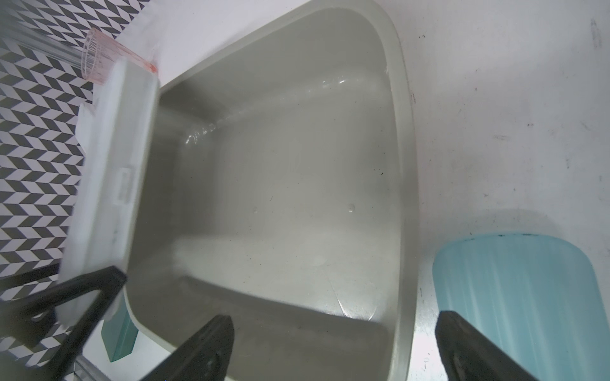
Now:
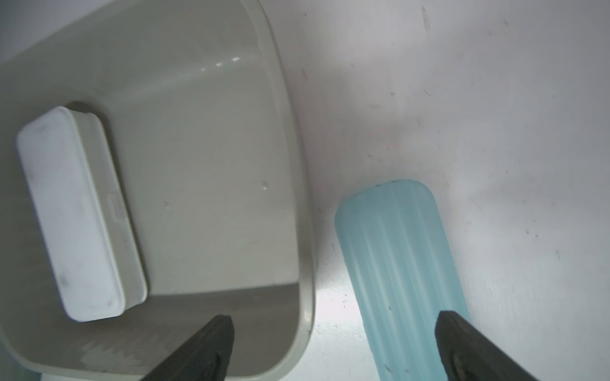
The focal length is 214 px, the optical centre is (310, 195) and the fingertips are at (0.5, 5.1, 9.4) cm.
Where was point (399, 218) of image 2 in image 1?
[527, 279]
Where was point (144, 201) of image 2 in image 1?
[236, 202]
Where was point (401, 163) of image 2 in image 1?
[534, 211]
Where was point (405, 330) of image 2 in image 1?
out of view
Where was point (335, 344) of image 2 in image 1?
out of view
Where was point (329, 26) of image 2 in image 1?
[451, 46]
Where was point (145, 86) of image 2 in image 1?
[257, 103]
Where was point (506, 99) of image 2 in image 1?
out of view
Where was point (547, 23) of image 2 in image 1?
out of view
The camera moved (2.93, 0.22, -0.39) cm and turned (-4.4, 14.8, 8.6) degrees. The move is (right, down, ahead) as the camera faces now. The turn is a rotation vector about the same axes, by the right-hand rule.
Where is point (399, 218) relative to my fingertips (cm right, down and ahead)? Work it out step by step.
Same point in image 1: (527, 279)
Lens distortion: small
Without the rotation = (527, 279) rotated by (4.4, -14.8, -8.6) degrees = (440, 224)
Disparity in x = 440 - 399 = 41 px
Pixels from centre = 440 - 310 = 130 px
Depth = (focal length * move right - pixels from centre * move ahead) / disparity = (214 * 2.93 - 130 * (-0.39)) / 41 = (627.02 - (-50.7)) / 41 = 677.72 / 41 = 16.5 cm
Right of the camera = (x - centre x) * depth / focal length = (399 - 310) * 16.5 / 214 = 6.9 cm
Down from the camera = (y - centre y) * depth / focal length = (218 - 195) * 16.5 / 214 = 1.8 cm
Offset = (right, down, depth) - fingertips = (6.9, 1.8, 16.5) - (0.5, 5.1, 9.4) = (6.4, -3.3, 7.1) cm
Between the fingers? no
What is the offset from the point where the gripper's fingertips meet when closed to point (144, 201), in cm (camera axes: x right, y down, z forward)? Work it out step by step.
Same point in image 1: (236, 202)
Lens distortion: small
Without the rotation = (236, 202) rotated by (4.4, -14.8, -8.6) degrees = (168, 202)
Disparity in x = 168 - 144 = 24 px
Pixels from centre = 168 - 310 = -142 px
Depth = (focal length * move right - pixels from centre * move ahead) / disparity = (214 * 2.93 - (-142) * (-0.39)) / 24 = (627.02 - 55.38) / 24 = 571.64 / 24 = 23.8 cm
Right of the camera = (x - centre x) * depth / focal length = (144 - 310) * 23.8 / 214 = -18.5 cm
Down from the camera = (y - centre y) * depth / focal length = (201 - 195) * 23.8 / 214 = 0.7 cm
Offset = (right, down, depth) - fingertips = (-18.5, 0.7, 23.8) - (0.5, 5.1, 9.4) = (-19.0, -4.4, 14.4) cm
Between the fingers? no
